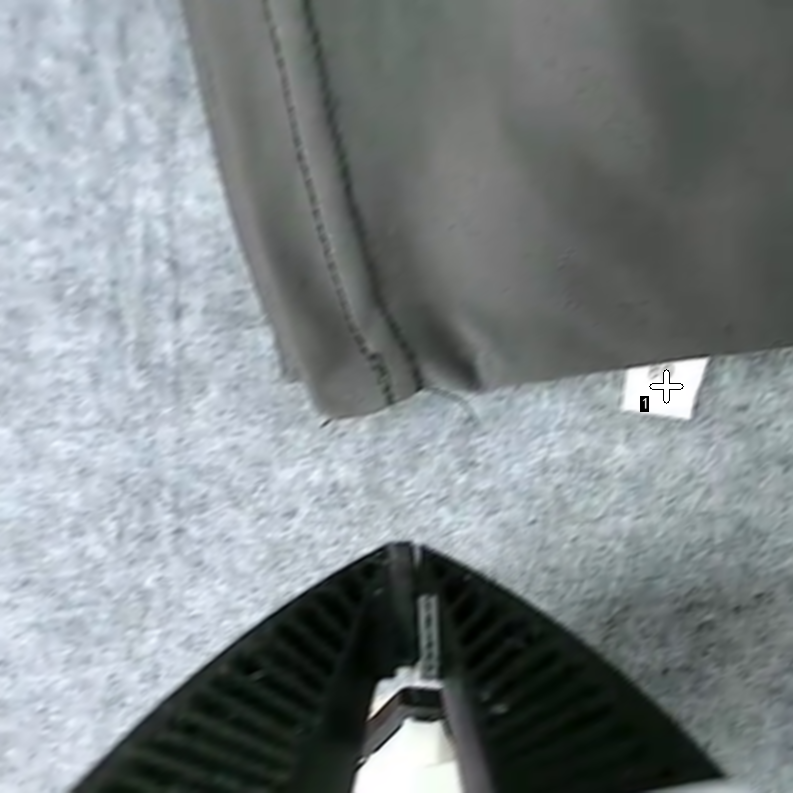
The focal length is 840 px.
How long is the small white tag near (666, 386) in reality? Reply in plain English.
I make the small white tag near (666, 386) about 1.6 cm.
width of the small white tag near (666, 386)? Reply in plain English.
It's about 1.1 cm across.
